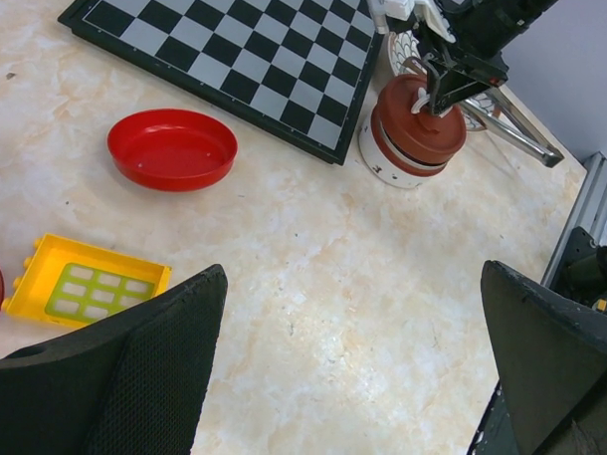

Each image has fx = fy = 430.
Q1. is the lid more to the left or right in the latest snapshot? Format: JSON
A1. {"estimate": "right"}

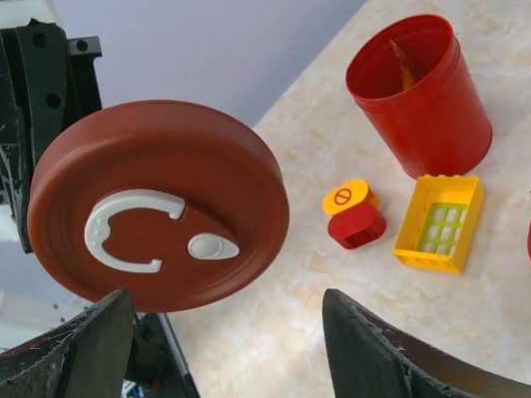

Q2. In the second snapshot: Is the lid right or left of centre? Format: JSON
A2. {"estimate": "left"}

